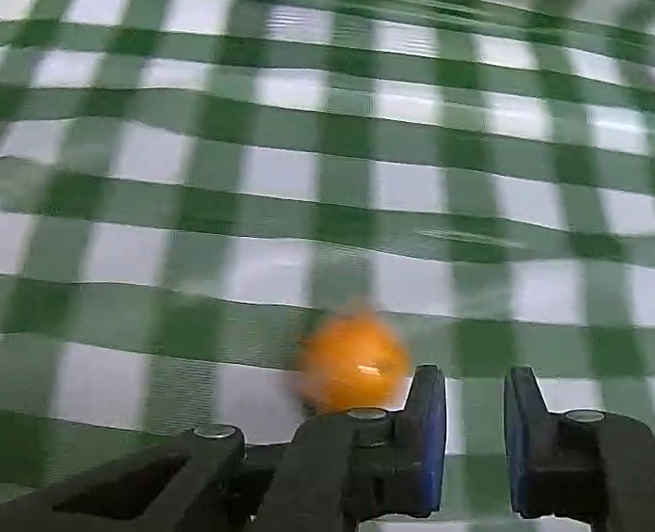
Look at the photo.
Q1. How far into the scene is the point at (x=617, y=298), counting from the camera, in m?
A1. From the lens, the point at (x=617, y=298) is about 0.305m away.

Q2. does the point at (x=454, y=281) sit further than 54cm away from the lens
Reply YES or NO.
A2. NO

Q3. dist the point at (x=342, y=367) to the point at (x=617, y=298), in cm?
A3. From the point at (x=342, y=367) to the point at (x=617, y=298) it is 14.6cm.

